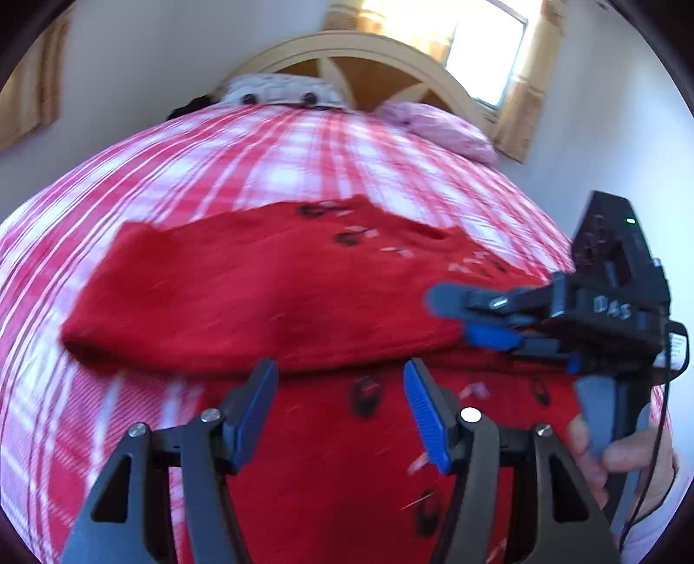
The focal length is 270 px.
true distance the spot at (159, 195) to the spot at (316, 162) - 25.6 centimeters.
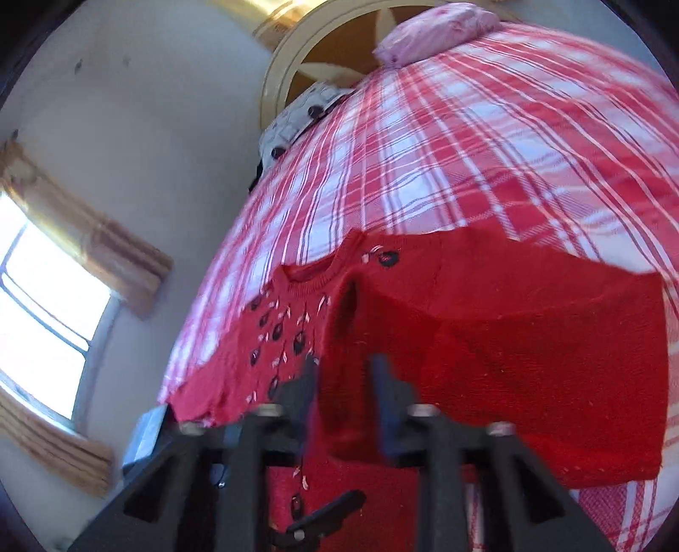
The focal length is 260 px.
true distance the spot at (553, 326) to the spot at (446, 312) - 8.6 centimeters.
